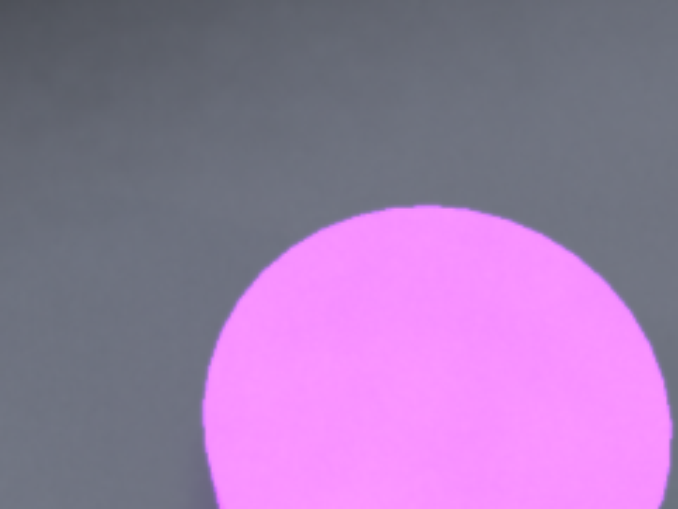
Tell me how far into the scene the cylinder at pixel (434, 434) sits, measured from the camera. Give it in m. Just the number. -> 0.18
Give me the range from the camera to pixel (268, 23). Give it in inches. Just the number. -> 9
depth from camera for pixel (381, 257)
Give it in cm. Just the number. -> 19
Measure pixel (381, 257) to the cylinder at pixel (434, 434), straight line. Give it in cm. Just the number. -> 3
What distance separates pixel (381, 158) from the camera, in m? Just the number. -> 0.22
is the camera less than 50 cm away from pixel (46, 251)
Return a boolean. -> true
